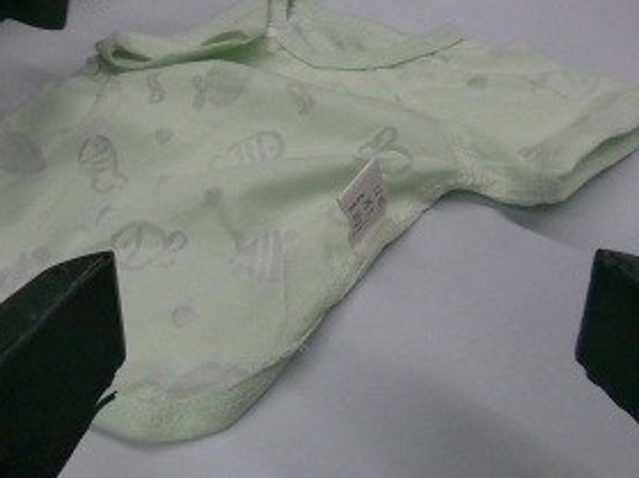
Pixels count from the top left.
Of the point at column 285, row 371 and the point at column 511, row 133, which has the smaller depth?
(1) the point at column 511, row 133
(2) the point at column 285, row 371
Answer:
(2)
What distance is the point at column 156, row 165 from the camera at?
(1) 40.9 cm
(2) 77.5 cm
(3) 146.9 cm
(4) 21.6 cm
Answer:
(4)
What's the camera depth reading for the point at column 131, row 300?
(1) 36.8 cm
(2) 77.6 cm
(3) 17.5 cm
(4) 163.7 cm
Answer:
(3)
